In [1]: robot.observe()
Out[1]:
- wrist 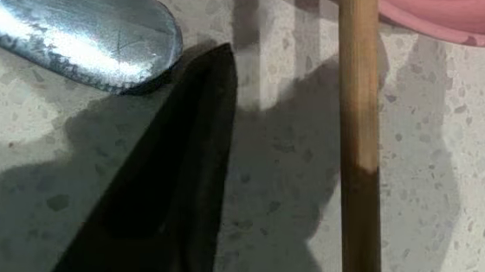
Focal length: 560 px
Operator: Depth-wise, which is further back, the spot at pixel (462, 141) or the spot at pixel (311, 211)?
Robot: The spot at pixel (462, 141).
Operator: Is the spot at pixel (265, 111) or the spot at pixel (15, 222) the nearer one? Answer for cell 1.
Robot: The spot at pixel (15, 222).
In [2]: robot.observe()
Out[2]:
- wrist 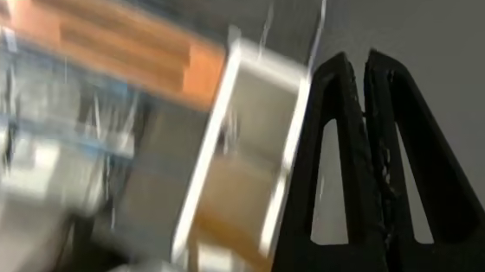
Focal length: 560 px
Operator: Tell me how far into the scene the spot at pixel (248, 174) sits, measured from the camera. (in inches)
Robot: 17 inches.
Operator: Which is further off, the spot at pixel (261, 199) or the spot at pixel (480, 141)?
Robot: The spot at pixel (261, 199).
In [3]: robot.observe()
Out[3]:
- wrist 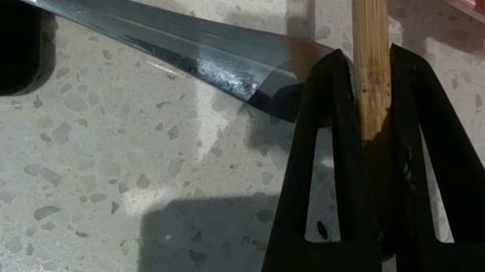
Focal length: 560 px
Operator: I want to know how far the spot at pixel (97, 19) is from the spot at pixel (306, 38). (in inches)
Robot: 2 inches.
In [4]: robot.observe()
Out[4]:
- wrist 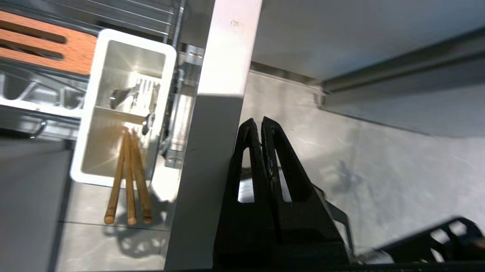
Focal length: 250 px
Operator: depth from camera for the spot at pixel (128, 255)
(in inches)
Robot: 32 inches.
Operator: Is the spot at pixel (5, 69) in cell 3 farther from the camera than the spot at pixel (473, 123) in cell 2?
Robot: No.
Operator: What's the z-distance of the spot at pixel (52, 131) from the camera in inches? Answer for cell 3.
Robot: 5 inches.
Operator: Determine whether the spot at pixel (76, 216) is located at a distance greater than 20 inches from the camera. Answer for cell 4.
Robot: Yes.
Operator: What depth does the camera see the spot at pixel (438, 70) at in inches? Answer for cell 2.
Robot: 14 inches.
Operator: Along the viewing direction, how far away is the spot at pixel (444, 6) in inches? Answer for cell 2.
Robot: 15 inches.
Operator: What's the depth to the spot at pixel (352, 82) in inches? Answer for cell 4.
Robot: 29 inches.
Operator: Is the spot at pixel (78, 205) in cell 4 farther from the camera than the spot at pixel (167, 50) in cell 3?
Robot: Yes.
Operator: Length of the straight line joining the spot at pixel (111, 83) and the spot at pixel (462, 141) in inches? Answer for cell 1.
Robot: 4 inches.
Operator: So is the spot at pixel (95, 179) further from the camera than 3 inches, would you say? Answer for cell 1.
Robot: Yes.
